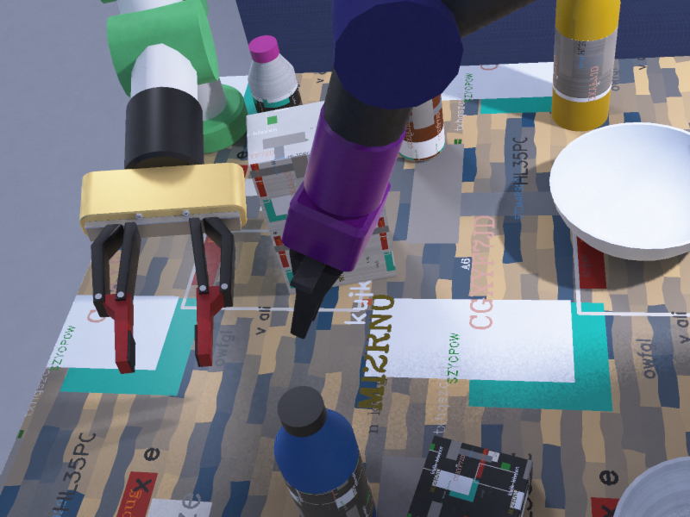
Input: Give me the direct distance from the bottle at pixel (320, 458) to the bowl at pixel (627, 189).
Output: 0.452 metres.
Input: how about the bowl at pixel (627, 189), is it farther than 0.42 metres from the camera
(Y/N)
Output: Y.
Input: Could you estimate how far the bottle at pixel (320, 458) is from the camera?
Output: 0.543 metres.
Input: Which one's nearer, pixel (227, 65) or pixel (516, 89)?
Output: Pixel (516, 89).
